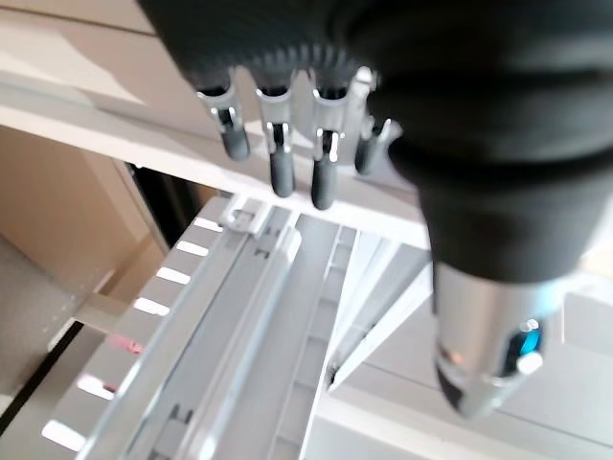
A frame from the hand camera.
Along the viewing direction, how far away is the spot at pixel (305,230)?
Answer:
About 12.7 inches.
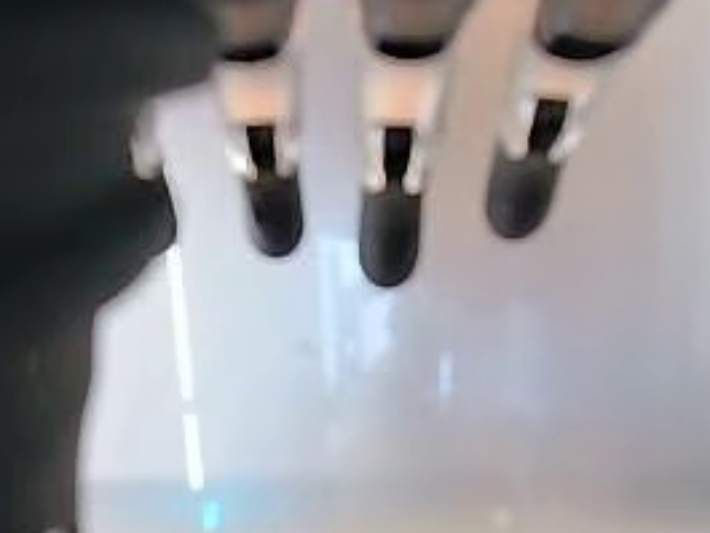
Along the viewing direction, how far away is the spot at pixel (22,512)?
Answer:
About 2.7 inches.
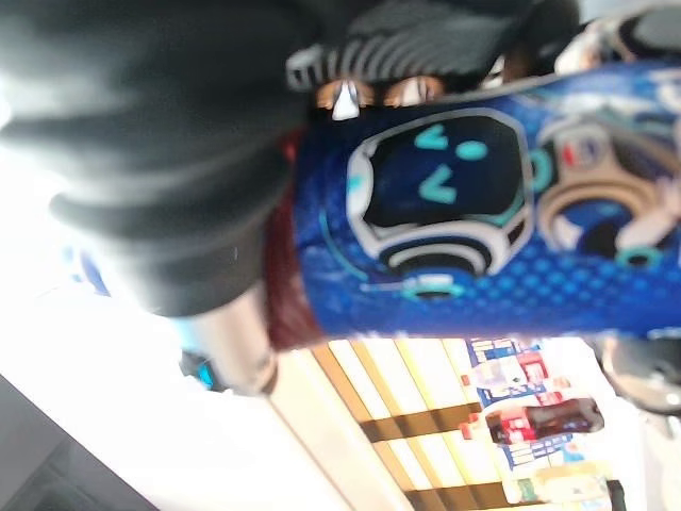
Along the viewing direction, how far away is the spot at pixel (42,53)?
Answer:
About 1.6 inches.
